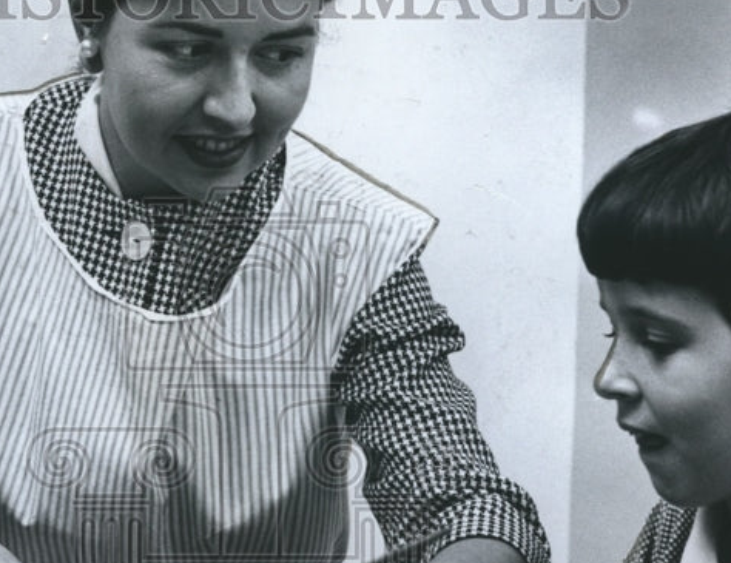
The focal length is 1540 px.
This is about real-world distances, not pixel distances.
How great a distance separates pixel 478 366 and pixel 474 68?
28 centimetres

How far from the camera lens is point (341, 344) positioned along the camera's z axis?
1427mm

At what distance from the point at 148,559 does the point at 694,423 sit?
502mm

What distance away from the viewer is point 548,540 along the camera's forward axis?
1463 millimetres

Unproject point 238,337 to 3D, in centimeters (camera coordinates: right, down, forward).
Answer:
(-12, 5, 141)

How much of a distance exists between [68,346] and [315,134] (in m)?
0.30

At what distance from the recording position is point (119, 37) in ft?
4.49

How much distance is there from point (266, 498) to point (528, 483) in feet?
0.82

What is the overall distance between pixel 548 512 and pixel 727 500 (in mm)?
171

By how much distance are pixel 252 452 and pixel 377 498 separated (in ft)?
0.40

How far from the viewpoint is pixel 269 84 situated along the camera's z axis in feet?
4.47

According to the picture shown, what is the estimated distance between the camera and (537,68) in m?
1.44

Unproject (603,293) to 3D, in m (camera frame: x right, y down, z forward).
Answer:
(0.22, 0.01, 1.43)

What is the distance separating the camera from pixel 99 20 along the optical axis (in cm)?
138

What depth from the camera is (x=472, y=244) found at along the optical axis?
1447mm

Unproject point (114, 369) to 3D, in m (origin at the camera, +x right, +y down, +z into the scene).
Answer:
(-0.23, 0.08, 1.39)

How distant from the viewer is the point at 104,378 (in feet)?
4.57

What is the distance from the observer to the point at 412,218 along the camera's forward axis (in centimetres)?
144
